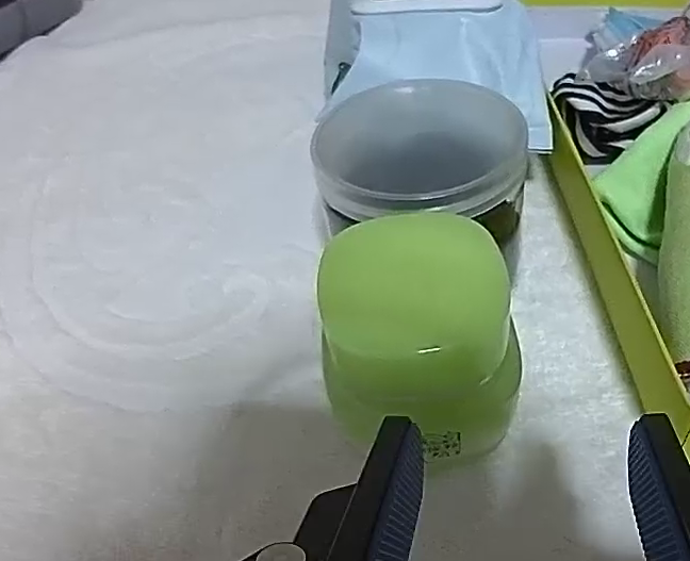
Is the surface at (538, 16) nearer the camera than the surface at (584, 88), or is it the reverse?
surface at (584, 88)
Which one's nearer, the surface at (688, 442) or the surface at (596, 165)?
surface at (688, 442)
What's the z-distance of the surface at (333, 427) from the camera (cm)? No need to be exact.
20
The surface at (388, 551) vs the surface at (273, 479): is the first one farther from the camera?
no
